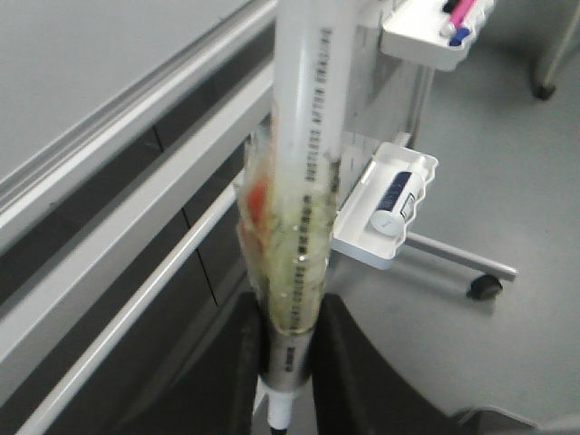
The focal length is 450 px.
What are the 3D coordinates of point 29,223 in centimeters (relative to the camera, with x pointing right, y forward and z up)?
(-8.8, 15.2, -0.8)

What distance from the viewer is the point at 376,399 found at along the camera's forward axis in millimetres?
70

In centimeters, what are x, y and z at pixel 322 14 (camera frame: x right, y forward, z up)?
(0.5, 6.9, 2.9)

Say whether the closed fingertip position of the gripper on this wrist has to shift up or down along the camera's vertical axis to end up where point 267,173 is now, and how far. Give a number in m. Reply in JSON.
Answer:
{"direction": "up", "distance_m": 0.038}

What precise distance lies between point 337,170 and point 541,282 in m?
1.115

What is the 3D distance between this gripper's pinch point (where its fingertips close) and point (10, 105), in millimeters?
107

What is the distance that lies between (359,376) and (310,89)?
0.050 m

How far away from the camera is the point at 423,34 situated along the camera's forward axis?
1.515ft

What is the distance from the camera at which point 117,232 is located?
7.58 inches

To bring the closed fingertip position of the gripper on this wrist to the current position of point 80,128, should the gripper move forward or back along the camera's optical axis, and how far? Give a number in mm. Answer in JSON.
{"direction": "forward", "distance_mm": 47}

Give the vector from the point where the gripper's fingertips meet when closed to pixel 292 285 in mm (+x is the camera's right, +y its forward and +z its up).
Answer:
(1, -21, 15)

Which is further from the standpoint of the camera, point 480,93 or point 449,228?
point 480,93

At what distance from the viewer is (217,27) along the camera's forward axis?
217mm

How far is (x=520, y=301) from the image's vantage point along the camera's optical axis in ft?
3.277

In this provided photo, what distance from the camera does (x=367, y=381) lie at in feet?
0.248

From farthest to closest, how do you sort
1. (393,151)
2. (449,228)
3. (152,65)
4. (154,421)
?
(449,228)
(393,151)
(152,65)
(154,421)

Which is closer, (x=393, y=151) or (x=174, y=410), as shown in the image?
(x=174, y=410)

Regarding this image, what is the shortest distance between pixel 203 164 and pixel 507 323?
93.5cm

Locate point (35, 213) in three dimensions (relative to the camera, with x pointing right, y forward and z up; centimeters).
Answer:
(-8.6, 15.3, -0.5)

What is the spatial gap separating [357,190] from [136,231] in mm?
430

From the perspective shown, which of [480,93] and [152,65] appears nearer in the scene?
[152,65]

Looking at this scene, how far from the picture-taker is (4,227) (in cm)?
14.4

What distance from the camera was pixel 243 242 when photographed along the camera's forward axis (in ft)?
0.351

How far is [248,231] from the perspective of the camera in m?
0.101

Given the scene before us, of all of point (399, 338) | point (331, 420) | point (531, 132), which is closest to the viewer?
point (331, 420)

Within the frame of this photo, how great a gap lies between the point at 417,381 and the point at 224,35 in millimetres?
847

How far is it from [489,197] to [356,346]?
1223mm
